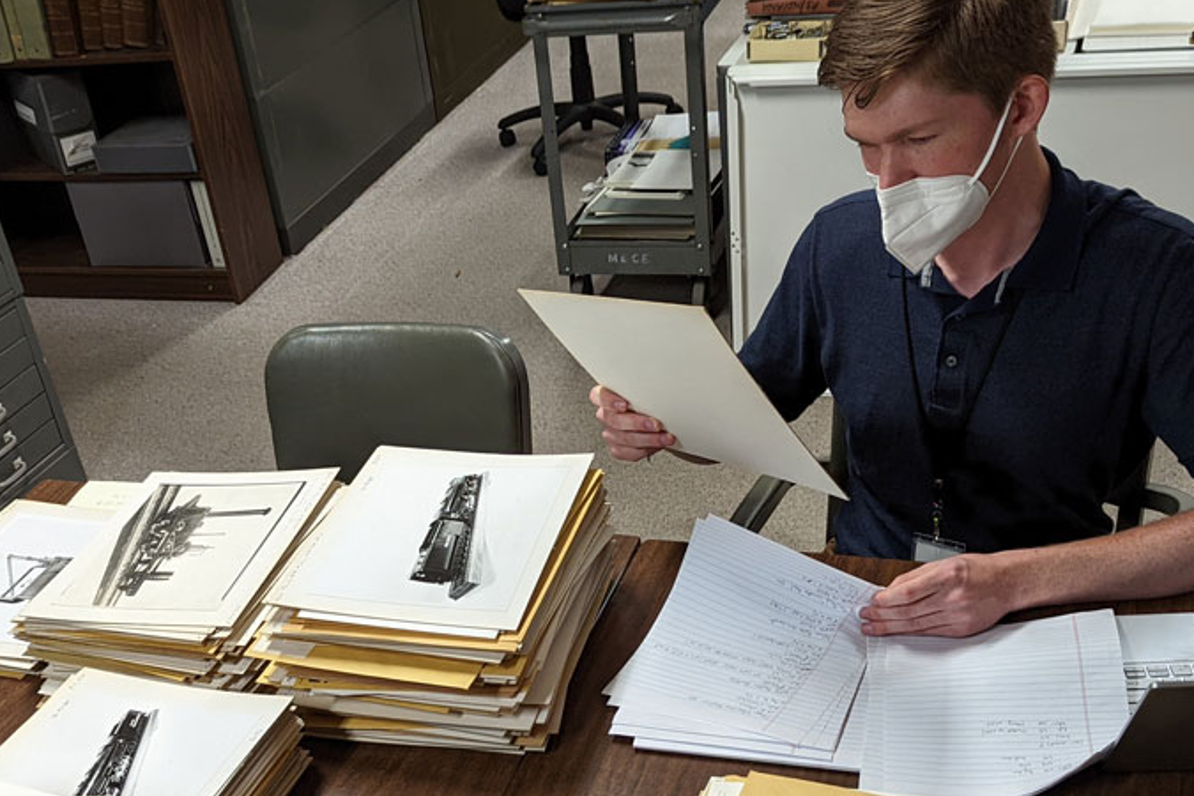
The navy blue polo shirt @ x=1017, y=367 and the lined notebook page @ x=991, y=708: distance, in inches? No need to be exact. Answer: About 15 inches.
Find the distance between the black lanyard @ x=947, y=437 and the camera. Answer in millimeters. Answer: About 1436 millimeters.
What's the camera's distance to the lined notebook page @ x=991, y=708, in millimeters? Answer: About 1140 millimeters.
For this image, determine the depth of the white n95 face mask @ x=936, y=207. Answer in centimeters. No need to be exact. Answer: About 132 centimeters.
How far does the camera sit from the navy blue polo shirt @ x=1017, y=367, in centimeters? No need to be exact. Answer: About 138 centimeters.
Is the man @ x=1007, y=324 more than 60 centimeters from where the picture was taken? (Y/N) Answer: Y.
